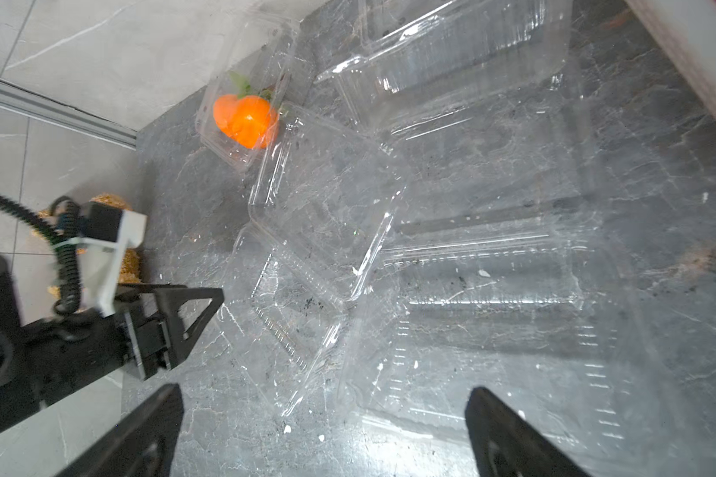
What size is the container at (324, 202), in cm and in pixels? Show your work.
Real size ≈ 16.3 cm
Opposite edges: (295, 259), (354, 131)
Apparent size = √((354 − 295)² + (259 − 131)²) = 141 px
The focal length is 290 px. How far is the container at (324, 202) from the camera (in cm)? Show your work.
Depth = focal length × real size ÷ apparent size = 290 × 16.3 ÷ 141 = 33.5 cm
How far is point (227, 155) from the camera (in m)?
0.46
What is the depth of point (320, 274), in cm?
34.9
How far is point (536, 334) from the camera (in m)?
0.23
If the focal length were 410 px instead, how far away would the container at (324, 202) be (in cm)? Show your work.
Depth = focal length × real size ÷ apparent size = 410 × 16.3 ÷ 141 = 47.4 cm
